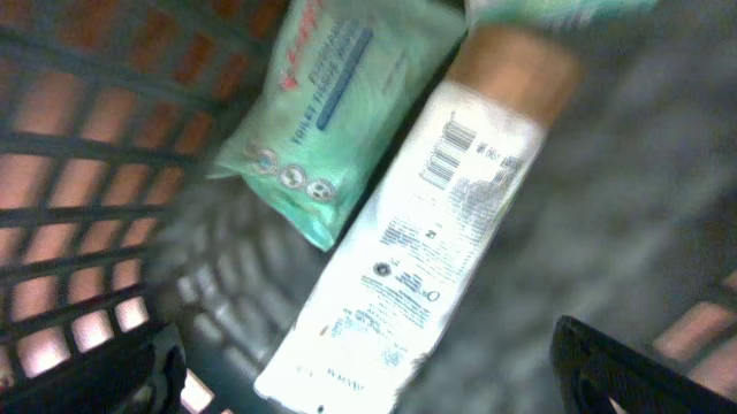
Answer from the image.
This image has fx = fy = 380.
1. Is it the case that pixel (181, 56) is closer to the camera than pixel (502, 82)?
nope
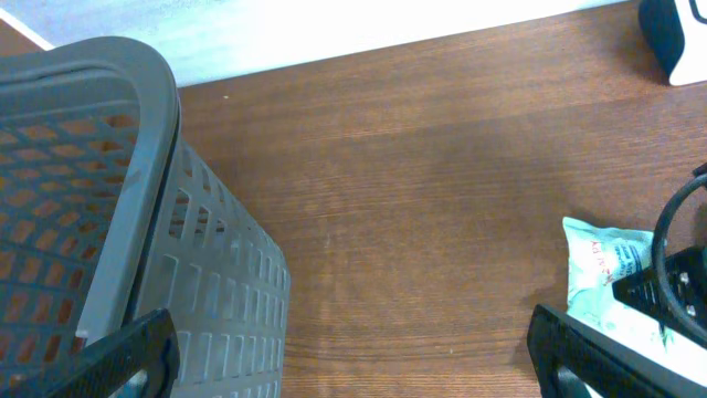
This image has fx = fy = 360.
2. Is it the case that pixel (578, 145) is closer to the camera than pixel (182, 85)?
yep
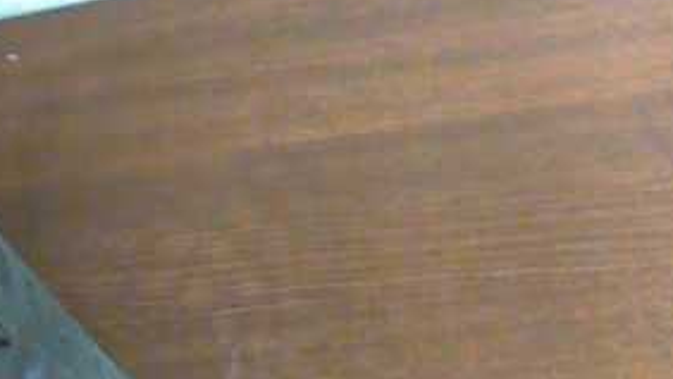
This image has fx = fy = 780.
3. Is it the case that pixel (20, 103) is closer to the camera than pixel (643, 58)?
nope
